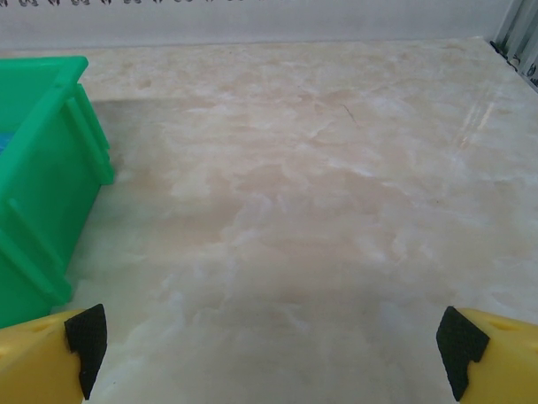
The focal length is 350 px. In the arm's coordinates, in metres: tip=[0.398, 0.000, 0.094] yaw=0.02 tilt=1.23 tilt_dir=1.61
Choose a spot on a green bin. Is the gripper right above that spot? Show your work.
Green bin: pixel (38, 182)
Where the gripper would land: below the image
Gap right in the image ≈ -0.113 m
Gap up in the image ≈ 0.082 m
Image right, in the arm's axes = (cos(yaw), sin(yaw)) = (cos(0.02), sin(0.02)) = (1.000, 0.020)
Image up, in the arm's axes = (-sin(yaw), cos(yaw)) = (-0.020, 1.000)
Move = gap right × image right + gap up × image up = -0.113 × (1.000, 0.020) + 0.082 × (-0.020, 1.000) = (-0.115, 0.080) m
Goal = tip + move = (0.398, 0.000) + (-0.115, 0.080) = (0.283, 0.080) m
Distance to move = √((-0.115)² + 0.080²) = 0.140 m
Lined up (within 0.02 m)? 0.140 ≥ 0.02, so no
